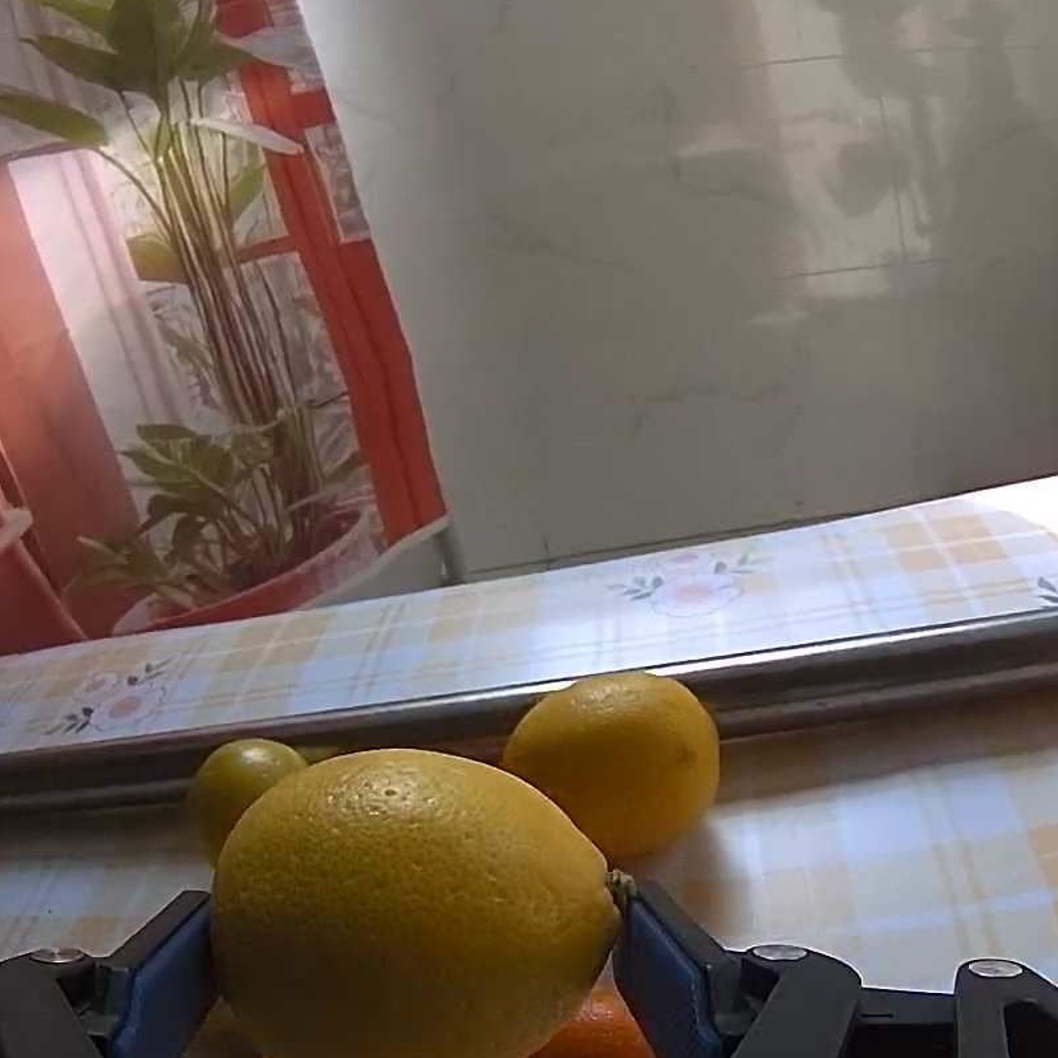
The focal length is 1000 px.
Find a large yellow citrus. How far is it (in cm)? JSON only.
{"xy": [623, 750], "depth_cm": 27.1}
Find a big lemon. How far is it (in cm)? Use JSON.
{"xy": [416, 917], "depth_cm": 11.7}
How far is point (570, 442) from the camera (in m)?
1.417
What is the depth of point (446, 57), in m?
1.127
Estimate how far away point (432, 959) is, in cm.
11.6
